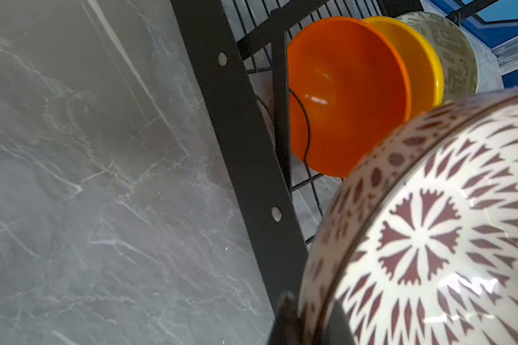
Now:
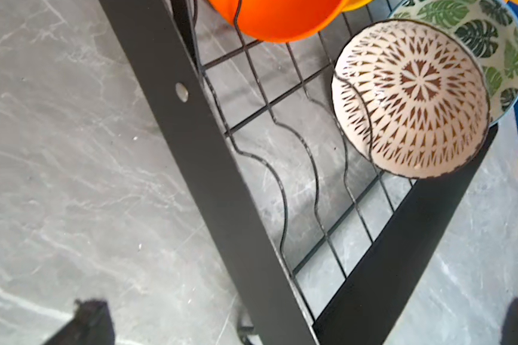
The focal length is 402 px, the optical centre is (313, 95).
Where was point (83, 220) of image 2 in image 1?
[187, 313]
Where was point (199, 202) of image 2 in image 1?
[275, 305]
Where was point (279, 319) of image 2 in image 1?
out of view
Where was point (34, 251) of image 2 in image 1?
[153, 335]
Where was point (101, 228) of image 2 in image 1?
[198, 322]
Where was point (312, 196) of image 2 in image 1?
hidden
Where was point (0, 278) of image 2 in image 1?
out of view
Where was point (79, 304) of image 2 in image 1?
out of view
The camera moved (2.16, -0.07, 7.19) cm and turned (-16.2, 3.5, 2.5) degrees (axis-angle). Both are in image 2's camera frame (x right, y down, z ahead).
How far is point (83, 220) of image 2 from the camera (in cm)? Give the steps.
Match in image 1: (187, 313)
Lens distortion: small, but non-square pixels can throw off triangulation
Depth by eye ≈ 19.2 cm
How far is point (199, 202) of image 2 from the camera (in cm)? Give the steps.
Match in image 1: (275, 305)
Lens distortion: small, but non-square pixels can throw off triangulation
Depth by eye ≈ 20.2 cm
